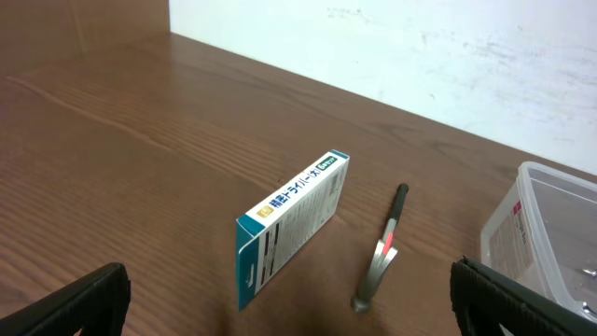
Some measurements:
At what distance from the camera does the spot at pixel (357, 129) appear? 50.0 cm
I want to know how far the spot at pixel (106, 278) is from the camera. 7.8 cm
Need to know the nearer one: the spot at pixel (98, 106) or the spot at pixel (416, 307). the spot at pixel (416, 307)
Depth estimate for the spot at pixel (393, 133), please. 51.4 cm
